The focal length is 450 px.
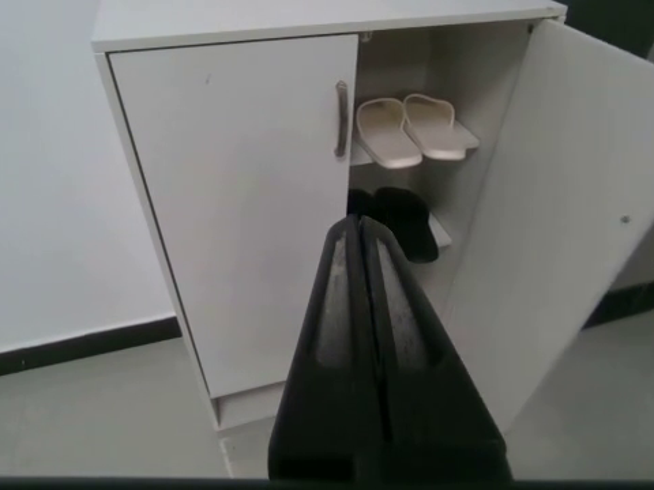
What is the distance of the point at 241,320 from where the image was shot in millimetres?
641

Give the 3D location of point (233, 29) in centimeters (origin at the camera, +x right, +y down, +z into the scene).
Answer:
(-8.0, -18.5, 38.4)

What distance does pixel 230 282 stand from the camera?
0.58m

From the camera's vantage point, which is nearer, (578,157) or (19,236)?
(578,157)

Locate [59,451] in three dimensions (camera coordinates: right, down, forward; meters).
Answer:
(-0.497, 0.383, 0.818)

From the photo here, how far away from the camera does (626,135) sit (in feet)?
1.48

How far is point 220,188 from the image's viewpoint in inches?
19.05

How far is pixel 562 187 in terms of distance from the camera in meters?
0.54

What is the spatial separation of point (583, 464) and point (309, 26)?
0.91 metres

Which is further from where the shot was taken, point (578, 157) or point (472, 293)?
point (472, 293)

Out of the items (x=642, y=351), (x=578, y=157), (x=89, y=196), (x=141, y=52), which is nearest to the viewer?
(x=141, y=52)

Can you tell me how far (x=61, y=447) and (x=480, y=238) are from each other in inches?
33.10

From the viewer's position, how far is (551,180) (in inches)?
21.75

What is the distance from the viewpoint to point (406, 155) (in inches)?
23.35

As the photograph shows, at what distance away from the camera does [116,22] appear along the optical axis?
1.271 ft

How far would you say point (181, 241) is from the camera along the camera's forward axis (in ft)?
1.68

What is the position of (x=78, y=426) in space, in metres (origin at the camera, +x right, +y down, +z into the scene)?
(-0.479, 0.350, 0.851)

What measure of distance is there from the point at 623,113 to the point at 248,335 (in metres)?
0.54

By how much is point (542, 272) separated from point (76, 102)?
0.69 metres

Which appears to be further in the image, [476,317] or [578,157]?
[476,317]

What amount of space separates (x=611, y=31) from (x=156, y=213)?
620 millimetres

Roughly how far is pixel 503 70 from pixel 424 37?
7.84 inches

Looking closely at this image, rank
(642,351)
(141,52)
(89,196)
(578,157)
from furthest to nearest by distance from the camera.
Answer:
(642,351), (89,196), (578,157), (141,52)
